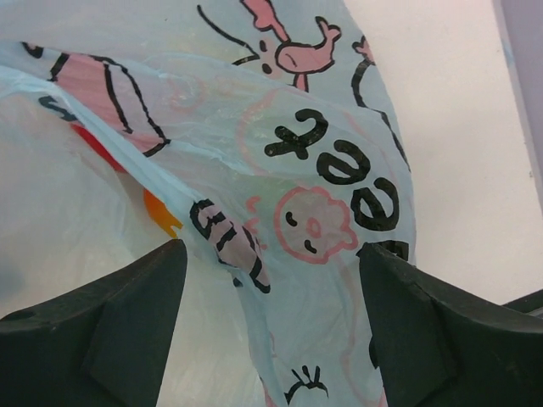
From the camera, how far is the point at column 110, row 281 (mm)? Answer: 99 mm.
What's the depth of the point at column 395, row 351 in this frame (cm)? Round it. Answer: 11 cm.
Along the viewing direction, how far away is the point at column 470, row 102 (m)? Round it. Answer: 0.33 m.
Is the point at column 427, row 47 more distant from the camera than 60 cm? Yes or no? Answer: No.
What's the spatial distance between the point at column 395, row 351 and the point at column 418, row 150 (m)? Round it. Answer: 0.26 m.
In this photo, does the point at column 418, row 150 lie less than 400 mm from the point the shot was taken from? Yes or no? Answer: Yes.
